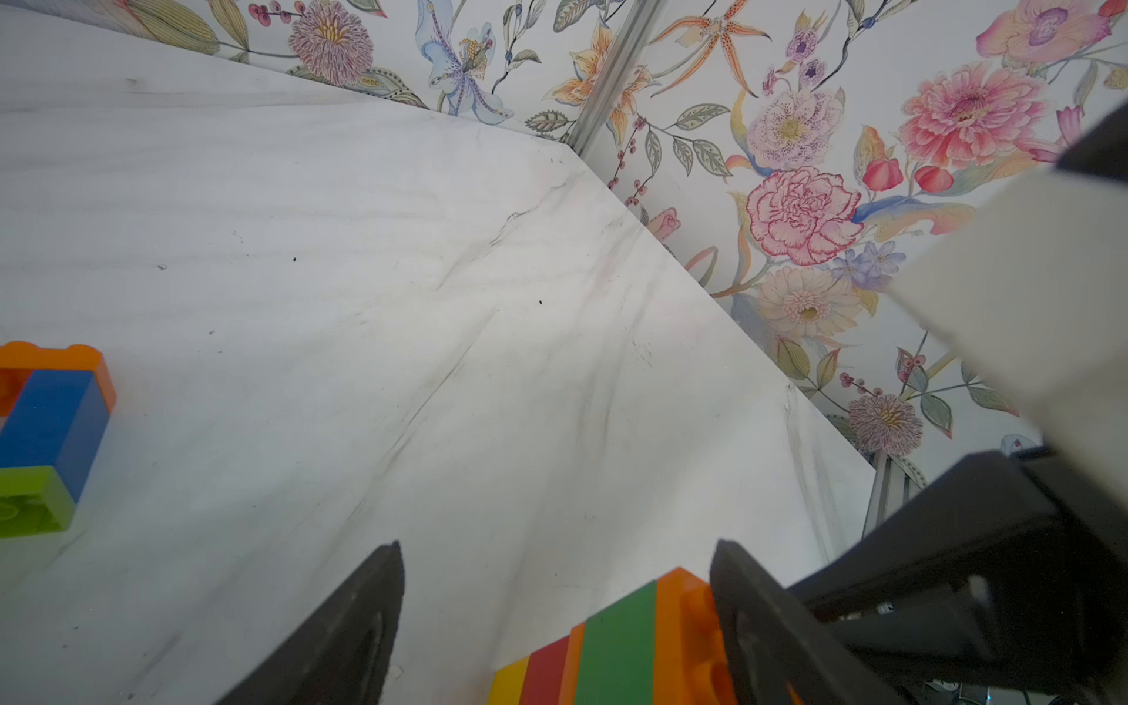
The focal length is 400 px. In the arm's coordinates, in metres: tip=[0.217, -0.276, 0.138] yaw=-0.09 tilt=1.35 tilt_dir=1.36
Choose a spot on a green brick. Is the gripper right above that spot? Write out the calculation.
Green brick: pixel (617, 662)
Spot straight below the gripper: (416, 679)
Error right in the picture ≈ 0.026 m
Error up in the picture ≈ -0.012 m, ignoring height (the point only appears above the landing spot because of the viewpoint)
Picture right, in the arm's axes = (cos(yaw), sin(yaw)) = (cos(-0.09), sin(-0.09)) = (0.996, -0.090)
Picture up, in the arm's axes = (-sin(yaw), cos(yaw)) = (0.090, 0.996)
Move = error right * picture right + error up * picture up = 0.026 * (0.996, -0.090) + (-0.012) * (0.090, 0.996) = (0.025, -0.014) m
Target = tip + move = (0.217, -0.276) + (0.025, -0.014) = (0.242, -0.290) m
Length of the move = sqrt(0.025^2 + (-0.014)^2) = 0.029 m
Lined up (within 0.02 m)? 0.029 >= 0.02, so no
